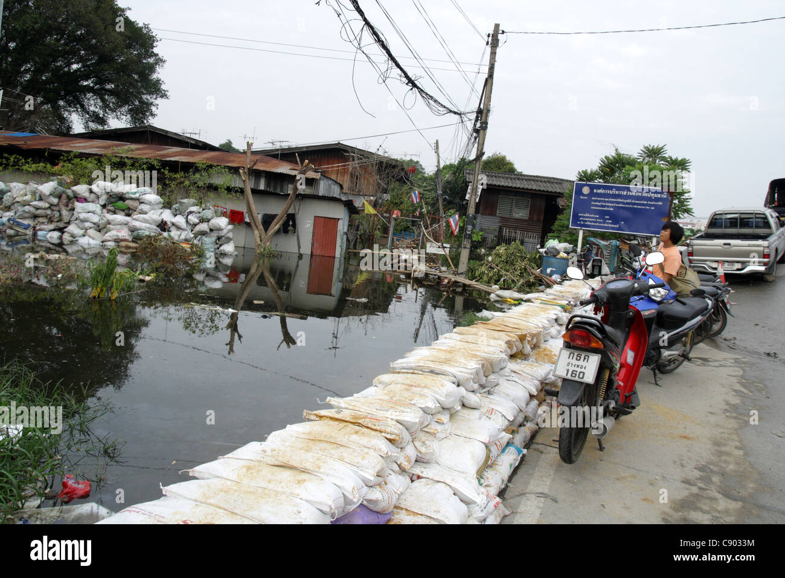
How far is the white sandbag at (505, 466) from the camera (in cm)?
337.2
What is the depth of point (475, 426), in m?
3.50
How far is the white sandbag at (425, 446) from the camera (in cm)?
304.4
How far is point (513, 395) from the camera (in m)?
4.30
